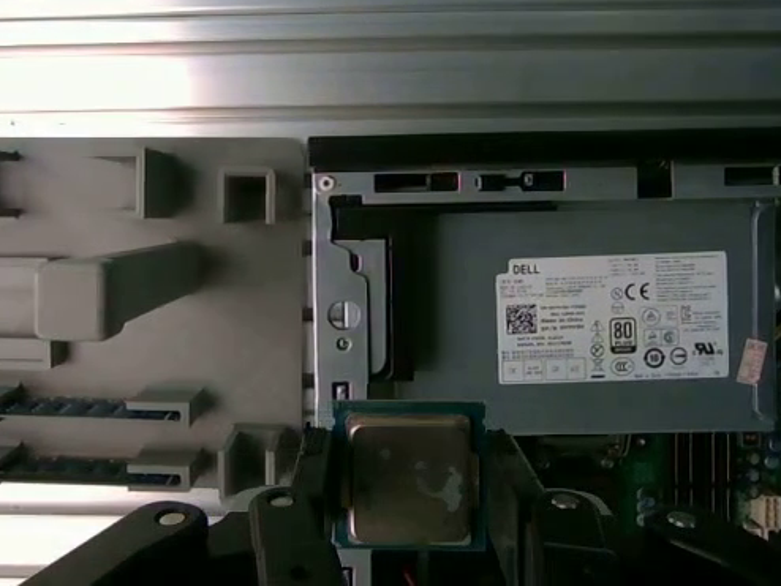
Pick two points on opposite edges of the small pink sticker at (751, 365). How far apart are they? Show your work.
Actual size ≈ 1.6 cm
Opposite edges: (747, 385), (758, 340)
Size in the image = sqrt((758 - 747)^2 + (385 - 340)^2) = 46 px
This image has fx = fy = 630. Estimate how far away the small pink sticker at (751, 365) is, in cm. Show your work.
Depth = focal length * actual size / size in the image = 630 * 1.6 / 46 = 21.9 cm
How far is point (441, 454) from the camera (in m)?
0.149
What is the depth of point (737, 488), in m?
0.347
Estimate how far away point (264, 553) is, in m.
0.091
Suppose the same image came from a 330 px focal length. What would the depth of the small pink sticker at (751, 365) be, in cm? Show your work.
Depth = focal length * actual size / size in the image = 330 * 1.6 / 46 = 11.5 cm
